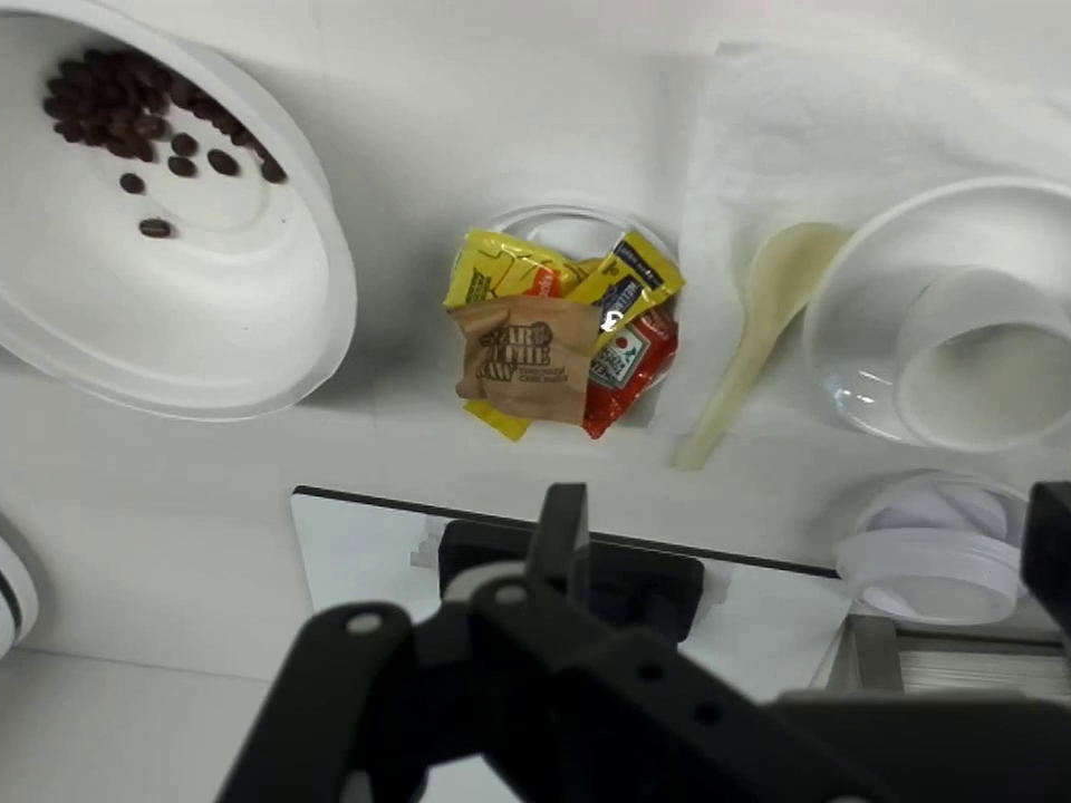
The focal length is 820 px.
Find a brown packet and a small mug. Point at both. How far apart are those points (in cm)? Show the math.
Brown packet: pixel (530, 332), depth: about 29.4 cm
Small mug: pixel (961, 369), depth: about 28.5 cm
Gap across the image: about 15.2 cm
Depth gap = 29.4 - 28.5 = 0.9 cm
Total distance = sqrt(gap across the image^2 + depth gap^2) = sqrt(15.2^2 + 0.9^2) = 15.2 cm
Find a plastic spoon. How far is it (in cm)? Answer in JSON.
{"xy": [798, 252], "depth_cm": 29.6}
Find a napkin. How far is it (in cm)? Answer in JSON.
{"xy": [832, 132], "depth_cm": 26.8}
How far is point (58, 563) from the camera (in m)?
0.474
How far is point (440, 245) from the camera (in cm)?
30.9
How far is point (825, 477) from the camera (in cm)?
37.5
